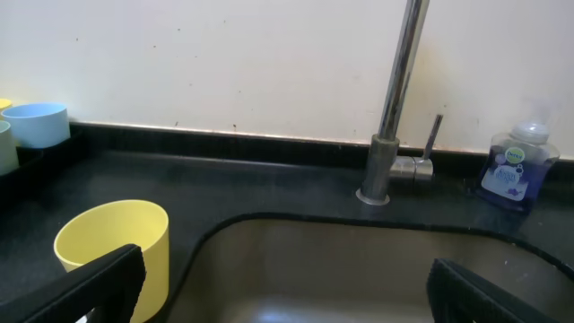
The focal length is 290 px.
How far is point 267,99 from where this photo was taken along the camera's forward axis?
50.6cm

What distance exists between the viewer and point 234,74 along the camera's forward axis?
0.492 meters

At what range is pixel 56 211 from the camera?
0.369 m

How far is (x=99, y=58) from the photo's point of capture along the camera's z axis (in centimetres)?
49.2

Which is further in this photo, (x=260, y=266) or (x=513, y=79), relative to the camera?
(x=513, y=79)

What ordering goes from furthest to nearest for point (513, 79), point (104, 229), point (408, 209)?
point (513, 79), point (408, 209), point (104, 229)

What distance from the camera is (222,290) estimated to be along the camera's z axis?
357mm

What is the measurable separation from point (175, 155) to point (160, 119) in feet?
0.240

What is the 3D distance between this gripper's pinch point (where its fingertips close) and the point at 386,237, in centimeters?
33.1

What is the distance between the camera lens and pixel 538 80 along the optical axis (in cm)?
46.8

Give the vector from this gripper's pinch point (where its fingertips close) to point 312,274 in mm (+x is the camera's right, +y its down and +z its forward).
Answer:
(34, 122, 311)

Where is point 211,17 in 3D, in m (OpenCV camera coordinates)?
(-0.120, -0.233, 0.458)

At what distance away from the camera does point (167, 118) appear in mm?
529

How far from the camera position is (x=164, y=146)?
0.524m

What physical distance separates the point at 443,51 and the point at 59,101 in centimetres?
66.6

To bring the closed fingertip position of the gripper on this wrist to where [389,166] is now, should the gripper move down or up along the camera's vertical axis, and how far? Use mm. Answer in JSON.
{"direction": "up", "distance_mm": 28}

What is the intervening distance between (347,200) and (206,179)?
21.6cm

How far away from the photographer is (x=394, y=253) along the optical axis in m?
0.400

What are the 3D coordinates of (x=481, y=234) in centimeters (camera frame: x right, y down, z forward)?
(25.8, 9.1, 38.7)

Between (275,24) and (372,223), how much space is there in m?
0.333

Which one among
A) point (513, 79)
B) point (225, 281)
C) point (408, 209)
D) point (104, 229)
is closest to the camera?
point (104, 229)

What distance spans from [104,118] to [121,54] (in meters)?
0.126

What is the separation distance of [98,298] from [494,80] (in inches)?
22.85

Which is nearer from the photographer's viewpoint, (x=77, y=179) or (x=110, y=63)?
(x=77, y=179)

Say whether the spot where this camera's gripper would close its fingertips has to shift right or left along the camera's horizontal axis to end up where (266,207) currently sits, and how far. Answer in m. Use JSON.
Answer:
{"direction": "left", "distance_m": 0.029}

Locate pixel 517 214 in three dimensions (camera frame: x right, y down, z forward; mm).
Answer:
(335, 71, 423)

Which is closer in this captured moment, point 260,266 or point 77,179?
point 260,266
